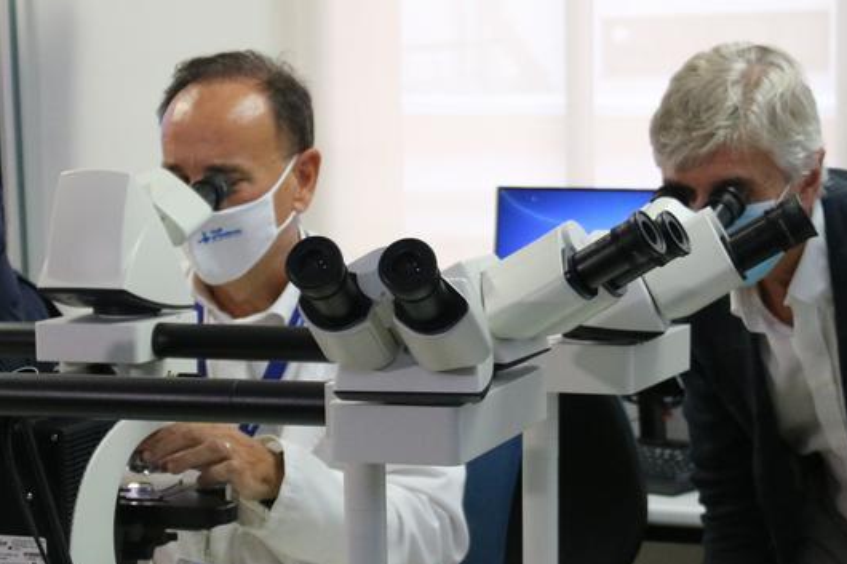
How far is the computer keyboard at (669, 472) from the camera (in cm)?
348.0
